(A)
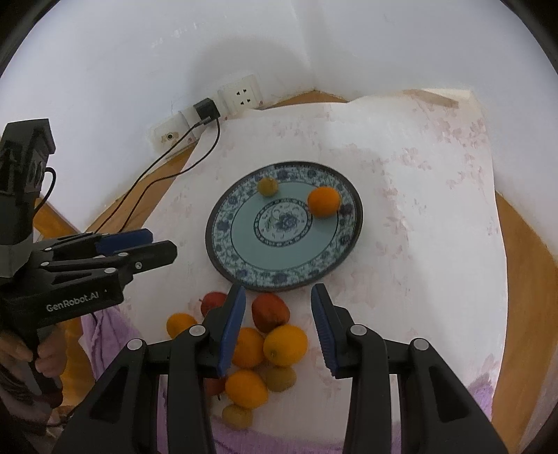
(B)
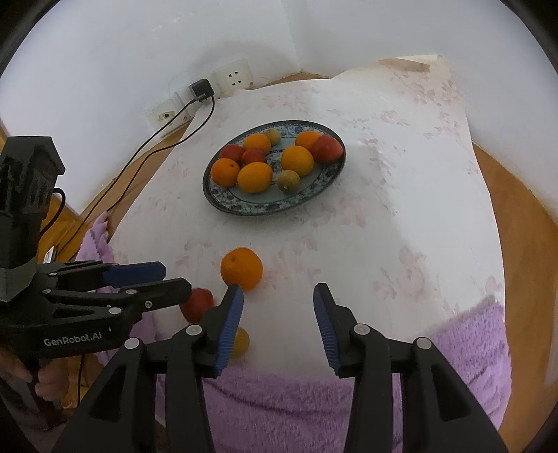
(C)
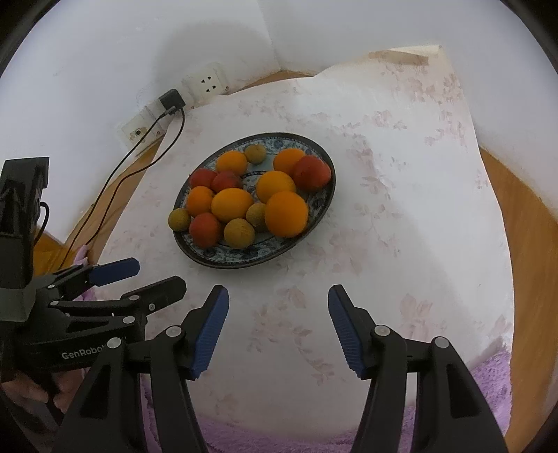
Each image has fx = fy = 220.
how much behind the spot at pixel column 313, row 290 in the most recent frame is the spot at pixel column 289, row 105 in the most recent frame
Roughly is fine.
Approx. 151 mm
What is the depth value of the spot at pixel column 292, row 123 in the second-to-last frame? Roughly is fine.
Approx. 283 mm
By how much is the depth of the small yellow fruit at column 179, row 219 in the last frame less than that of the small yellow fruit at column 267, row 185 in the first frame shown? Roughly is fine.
63 mm
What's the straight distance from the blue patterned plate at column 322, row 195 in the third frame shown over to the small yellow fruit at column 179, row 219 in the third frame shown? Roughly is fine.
Approx. 137 mm
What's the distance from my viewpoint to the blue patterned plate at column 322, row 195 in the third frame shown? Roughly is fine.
Approx. 186 mm
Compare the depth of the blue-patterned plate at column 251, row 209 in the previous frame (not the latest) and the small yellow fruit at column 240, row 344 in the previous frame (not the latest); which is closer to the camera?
The small yellow fruit
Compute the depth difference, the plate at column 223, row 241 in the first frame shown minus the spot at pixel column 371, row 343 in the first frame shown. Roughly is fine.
Approx. 174 mm
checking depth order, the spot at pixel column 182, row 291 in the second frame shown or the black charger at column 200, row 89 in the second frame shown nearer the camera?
The spot at pixel column 182, row 291 in the second frame shown
